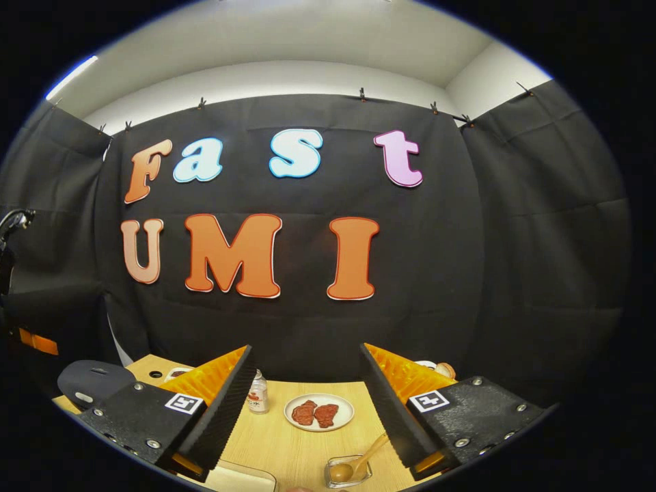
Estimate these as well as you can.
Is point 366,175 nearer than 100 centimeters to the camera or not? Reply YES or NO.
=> YES
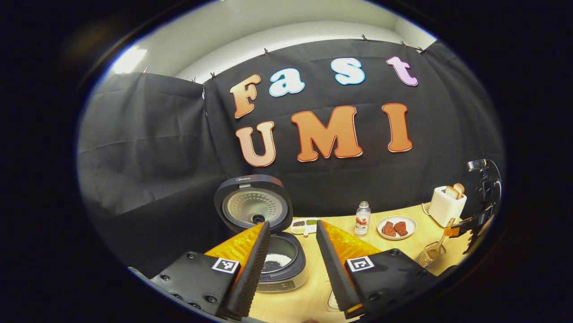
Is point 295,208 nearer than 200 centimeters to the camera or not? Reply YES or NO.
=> YES
